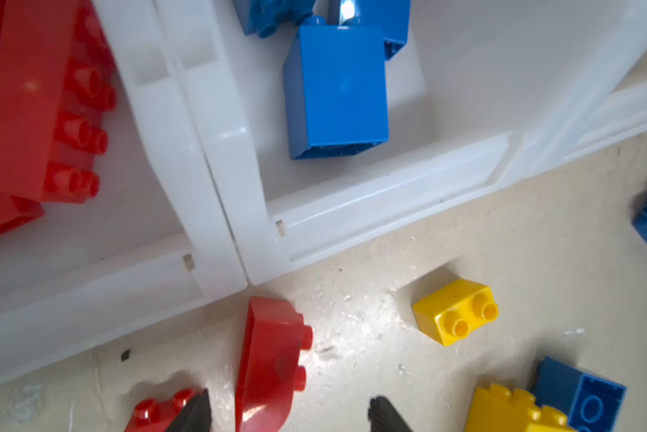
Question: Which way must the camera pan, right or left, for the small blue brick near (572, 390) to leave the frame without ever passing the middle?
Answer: Left

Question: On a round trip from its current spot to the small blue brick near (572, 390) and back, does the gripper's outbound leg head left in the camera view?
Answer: No

